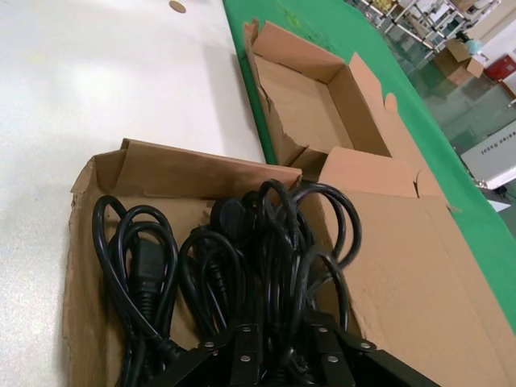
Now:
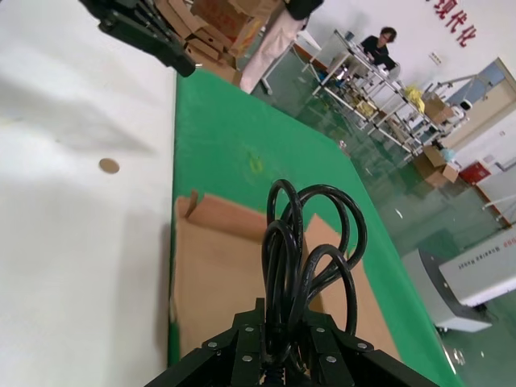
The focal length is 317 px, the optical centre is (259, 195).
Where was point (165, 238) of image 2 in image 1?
[236, 64]
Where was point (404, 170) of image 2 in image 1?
[424, 70]
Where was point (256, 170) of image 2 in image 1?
[295, 26]
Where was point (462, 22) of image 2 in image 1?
out of view
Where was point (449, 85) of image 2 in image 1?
out of view
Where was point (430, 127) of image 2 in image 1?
[455, 17]
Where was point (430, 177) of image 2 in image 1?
[452, 75]
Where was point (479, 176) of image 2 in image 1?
[507, 71]
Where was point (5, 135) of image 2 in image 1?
out of view
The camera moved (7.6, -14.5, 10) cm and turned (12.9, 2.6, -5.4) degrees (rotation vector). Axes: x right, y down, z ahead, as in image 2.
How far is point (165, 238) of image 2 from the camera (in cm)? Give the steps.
In image 1: (236, 64)
Lens distortion: small
With the camera's turn undone = (236, 64) rotated by (-12.9, -2.6, 5.4) degrees = (232, 139)
Disparity in y = 139 - 238 = -99 px
Pixels from centre = 139 - 195 = -56 px
Depth = (focal length * move down - pixels from centre * move ahead) / disparity = (317 * (-14.5) - (-56) * 10) / (-99) = (-4596.5 - (-560)) / (-99) = -4036.5 / (-99) = 40.8 cm
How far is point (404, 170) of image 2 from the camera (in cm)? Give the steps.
In image 1: (424, 70)
Lens distortion: small
With the camera's turn undone = (424, 70) rotated by (-12.9, -2.6, 5.4) degrees = (405, 163)
Disparity in y = 163 - 170 = -7 px, too small to triangulate
Depth by eye ≈ 452.5 cm
